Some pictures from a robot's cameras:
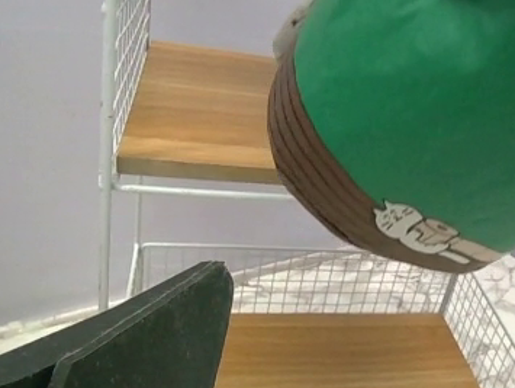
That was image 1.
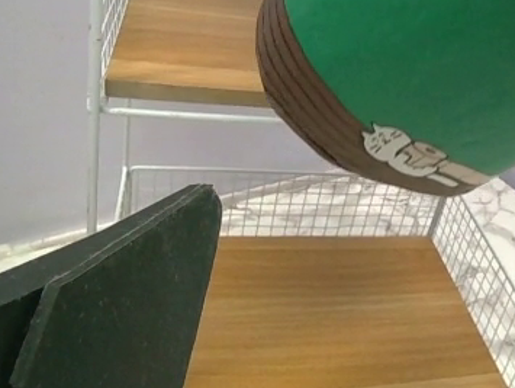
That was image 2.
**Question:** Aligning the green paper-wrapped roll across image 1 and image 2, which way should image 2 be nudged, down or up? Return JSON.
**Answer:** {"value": "down"}

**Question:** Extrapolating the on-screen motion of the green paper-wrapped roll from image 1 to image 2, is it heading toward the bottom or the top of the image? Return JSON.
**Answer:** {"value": "the top"}

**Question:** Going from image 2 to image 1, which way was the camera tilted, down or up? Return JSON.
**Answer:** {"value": "up"}

